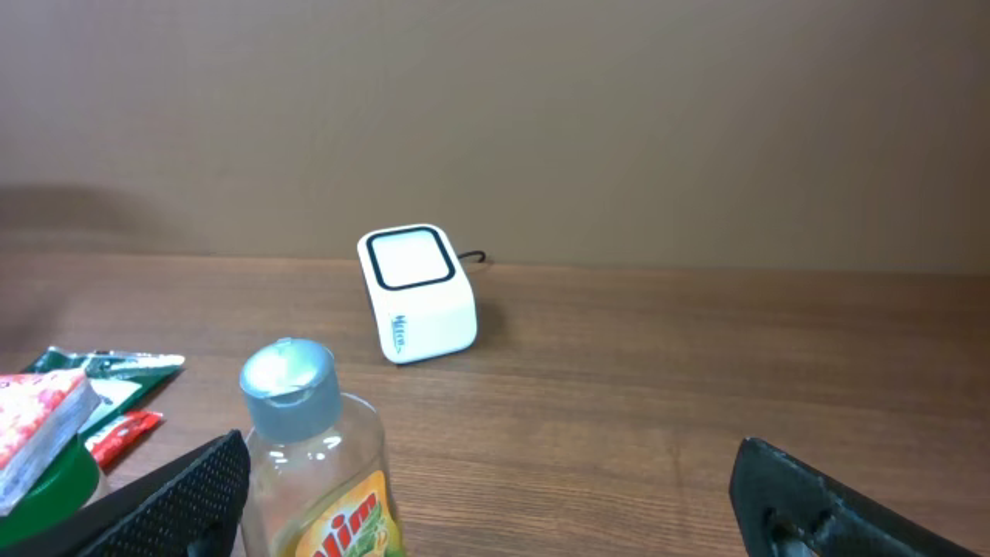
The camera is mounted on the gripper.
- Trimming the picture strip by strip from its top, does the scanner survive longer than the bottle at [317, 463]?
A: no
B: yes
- A
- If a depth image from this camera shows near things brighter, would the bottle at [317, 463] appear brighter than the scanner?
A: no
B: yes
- B
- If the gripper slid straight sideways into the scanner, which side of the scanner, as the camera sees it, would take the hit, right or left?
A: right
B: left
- A
